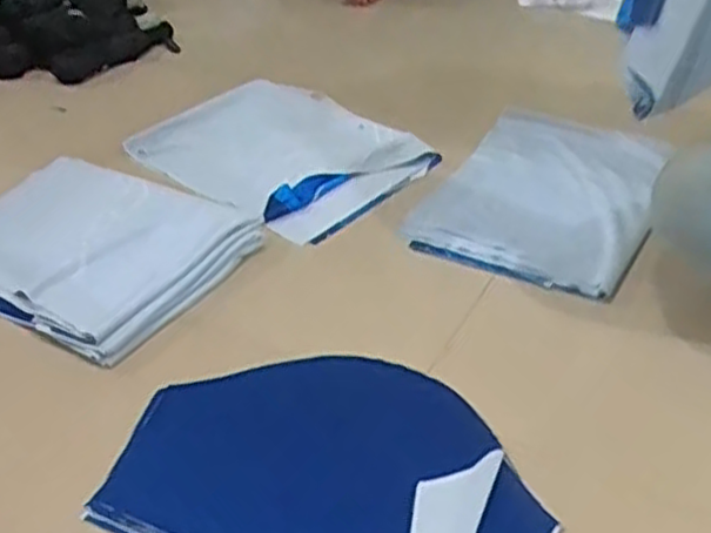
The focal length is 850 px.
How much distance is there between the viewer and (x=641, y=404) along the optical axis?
92.1 centimetres

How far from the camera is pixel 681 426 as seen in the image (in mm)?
895

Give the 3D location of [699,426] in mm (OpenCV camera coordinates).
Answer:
(353, 165, 891)

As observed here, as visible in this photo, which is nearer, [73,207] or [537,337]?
[537,337]

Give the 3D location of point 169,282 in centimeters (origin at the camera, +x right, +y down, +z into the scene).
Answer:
(-23.4, 2.0, 106.5)

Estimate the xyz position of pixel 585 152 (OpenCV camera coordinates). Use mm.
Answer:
(361, -180, 1356)

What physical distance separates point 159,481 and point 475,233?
572mm

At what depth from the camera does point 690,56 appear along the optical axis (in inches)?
37.23

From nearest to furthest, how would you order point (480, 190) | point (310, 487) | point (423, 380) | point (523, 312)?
point (310, 487) → point (423, 380) → point (523, 312) → point (480, 190)

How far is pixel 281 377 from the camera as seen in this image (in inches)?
37.11

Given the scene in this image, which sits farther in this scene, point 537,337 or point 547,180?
point 547,180

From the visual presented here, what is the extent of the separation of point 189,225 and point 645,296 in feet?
1.986

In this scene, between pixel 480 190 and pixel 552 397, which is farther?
pixel 480 190

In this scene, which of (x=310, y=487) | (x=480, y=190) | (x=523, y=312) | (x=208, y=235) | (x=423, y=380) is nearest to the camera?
(x=310, y=487)

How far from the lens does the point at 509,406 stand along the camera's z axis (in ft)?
3.018

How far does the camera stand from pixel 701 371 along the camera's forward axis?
0.960 meters

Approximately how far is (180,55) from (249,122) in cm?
56.3

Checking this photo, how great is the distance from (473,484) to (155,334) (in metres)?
0.446

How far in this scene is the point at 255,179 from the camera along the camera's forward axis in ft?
4.422

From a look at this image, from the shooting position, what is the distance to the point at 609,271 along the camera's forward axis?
1089mm

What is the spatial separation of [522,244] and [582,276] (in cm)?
10.7

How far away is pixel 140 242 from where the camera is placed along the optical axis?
113.7 centimetres

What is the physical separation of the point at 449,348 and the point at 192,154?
0.617 metres
